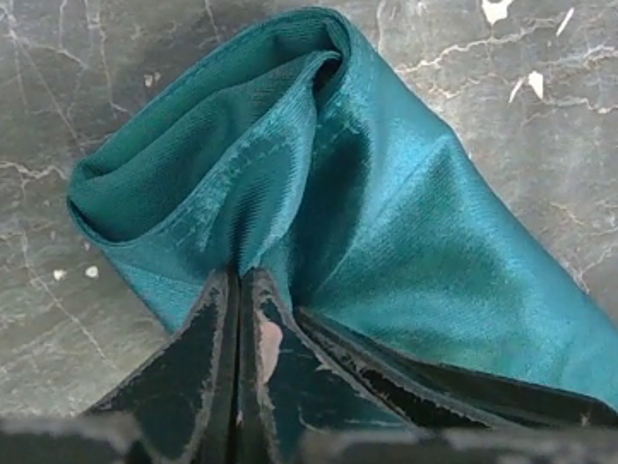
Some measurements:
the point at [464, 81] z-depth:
7.5 inches.
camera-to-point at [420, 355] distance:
7.7 inches.
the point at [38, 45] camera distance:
5.6 inches.
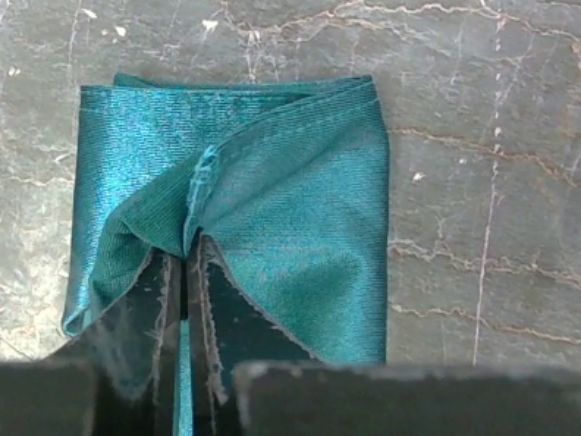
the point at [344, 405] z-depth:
1.4 inches.
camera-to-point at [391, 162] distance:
7.2 inches.
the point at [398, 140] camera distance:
7.2 inches.
